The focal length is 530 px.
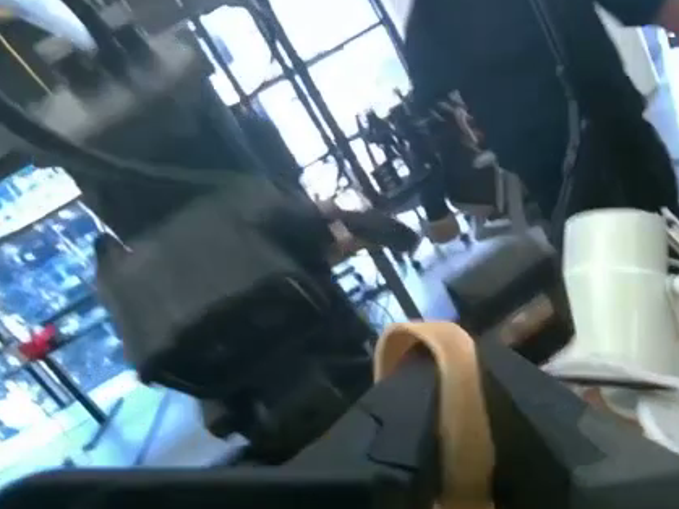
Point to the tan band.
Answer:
[464,414]

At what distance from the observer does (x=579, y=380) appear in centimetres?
43.4

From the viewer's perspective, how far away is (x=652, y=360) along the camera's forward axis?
1.286ft

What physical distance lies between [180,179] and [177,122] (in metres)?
0.02

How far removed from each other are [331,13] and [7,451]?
163.13 inches

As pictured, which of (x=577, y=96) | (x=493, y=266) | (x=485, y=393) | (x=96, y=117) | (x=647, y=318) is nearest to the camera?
(x=485, y=393)

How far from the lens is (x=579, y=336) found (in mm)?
423

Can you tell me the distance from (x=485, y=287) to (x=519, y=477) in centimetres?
9.6

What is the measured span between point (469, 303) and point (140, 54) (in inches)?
5.73

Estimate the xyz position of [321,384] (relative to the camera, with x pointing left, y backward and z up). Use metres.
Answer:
(0.006, -0.183, -0.045)

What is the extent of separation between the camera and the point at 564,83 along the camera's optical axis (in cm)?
51.3

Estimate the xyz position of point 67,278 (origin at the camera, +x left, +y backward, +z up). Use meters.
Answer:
(2.016, -4.222, -0.180)

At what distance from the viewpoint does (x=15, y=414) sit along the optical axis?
14.192 feet

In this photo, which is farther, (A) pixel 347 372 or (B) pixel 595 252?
(B) pixel 595 252

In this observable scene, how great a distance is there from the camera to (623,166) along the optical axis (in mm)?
519

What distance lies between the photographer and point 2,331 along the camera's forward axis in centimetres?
424.9

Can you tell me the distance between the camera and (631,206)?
52.6 centimetres

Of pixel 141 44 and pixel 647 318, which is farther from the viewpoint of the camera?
pixel 647 318
